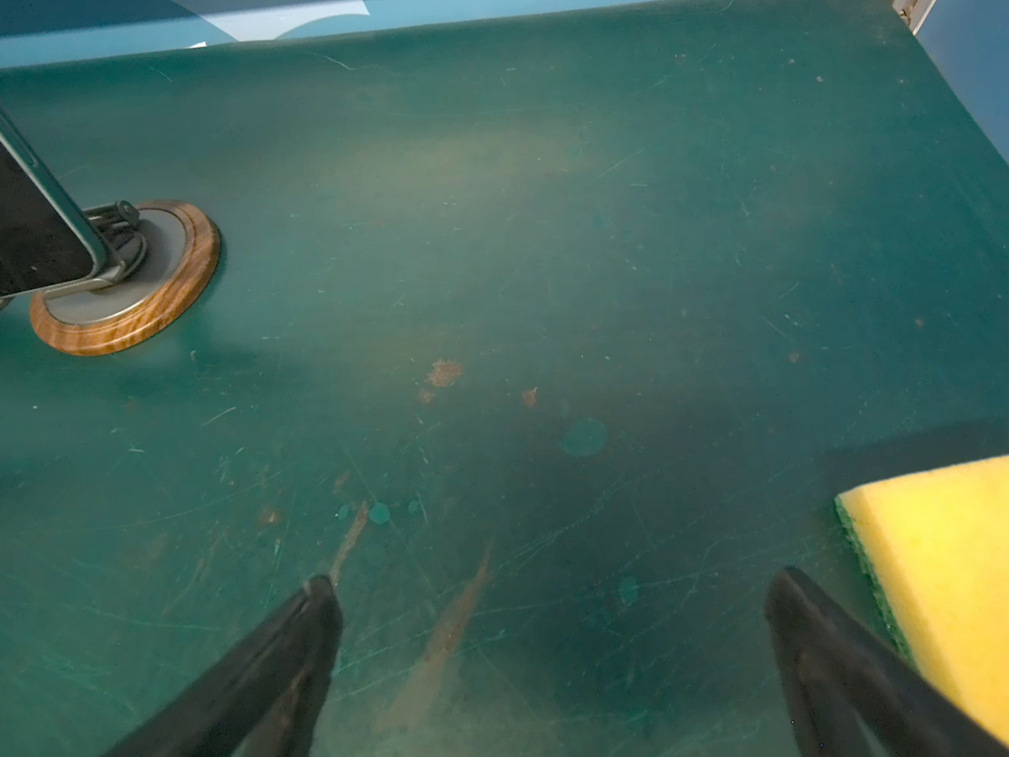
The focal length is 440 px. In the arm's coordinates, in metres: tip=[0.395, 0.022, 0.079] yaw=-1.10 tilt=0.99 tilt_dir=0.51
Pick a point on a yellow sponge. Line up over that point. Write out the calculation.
Yellow sponge: at (1008, 581)
Where the gripper would land: (552, 606)
Gap right in the image ~ 0.136 m
Gap up in the image ~ 0.005 m
Image right, in the arm's axes = (cos(yaw), sin(yaw)) = (cos(-1.10), sin(-1.10)) = (0.454, -0.891)
Image up, in the arm's axes = (-sin(yaw), cos(yaw)) = (0.891, 0.454)
Move = gap right * image right + gap up * image up = 0.136 * (0.454, -0.891) + 0.005 * (0.891, 0.454) = (0.066, -0.119) m
Target = tip + move = (0.395, 0.022) + (0.066, -0.119) = (0.461, -0.097) m
Distance to move = sqrt(0.066**2 + (-0.119)**2) = 0.136 m
Lined up to begin with (within 0.02 m)? 0.136 >= 0.02, so no
